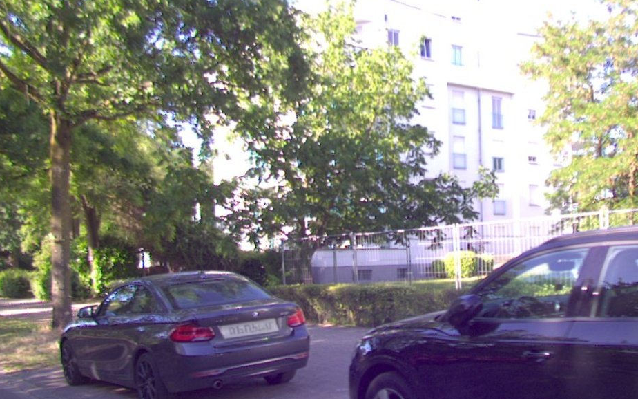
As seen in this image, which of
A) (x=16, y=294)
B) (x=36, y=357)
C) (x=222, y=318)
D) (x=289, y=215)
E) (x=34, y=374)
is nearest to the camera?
(x=222, y=318)

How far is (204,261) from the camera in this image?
33752 mm

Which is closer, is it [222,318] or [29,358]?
[222,318]

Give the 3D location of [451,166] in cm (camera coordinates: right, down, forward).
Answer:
(829, -203, 4269)

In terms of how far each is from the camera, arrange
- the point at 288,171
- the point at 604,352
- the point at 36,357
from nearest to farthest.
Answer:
the point at 604,352
the point at 36,357
the point at 288,171

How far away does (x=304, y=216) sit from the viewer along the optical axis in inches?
814

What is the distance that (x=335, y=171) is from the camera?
22.1 meters

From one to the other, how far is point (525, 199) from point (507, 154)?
10.2ft

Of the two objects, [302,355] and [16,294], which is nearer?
[302,355]

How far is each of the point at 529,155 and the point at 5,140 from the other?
31950 mm

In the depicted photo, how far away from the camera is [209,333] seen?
7200 mm

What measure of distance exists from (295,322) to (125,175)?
69.9 ft

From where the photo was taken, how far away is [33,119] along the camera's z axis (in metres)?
21.7

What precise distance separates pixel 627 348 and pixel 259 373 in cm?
482

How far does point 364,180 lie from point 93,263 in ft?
55.6

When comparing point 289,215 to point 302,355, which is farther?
point 289,215

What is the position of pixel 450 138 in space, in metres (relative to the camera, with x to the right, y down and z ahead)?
(8.28, -3.69, 42.88)

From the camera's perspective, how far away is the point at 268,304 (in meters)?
7.81

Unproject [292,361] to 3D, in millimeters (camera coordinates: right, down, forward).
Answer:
(-283, 1749, 7650)

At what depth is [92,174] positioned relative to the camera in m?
29.5

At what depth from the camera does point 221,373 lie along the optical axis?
7144 mm

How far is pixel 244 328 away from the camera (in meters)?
7.35

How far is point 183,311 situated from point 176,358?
51cm
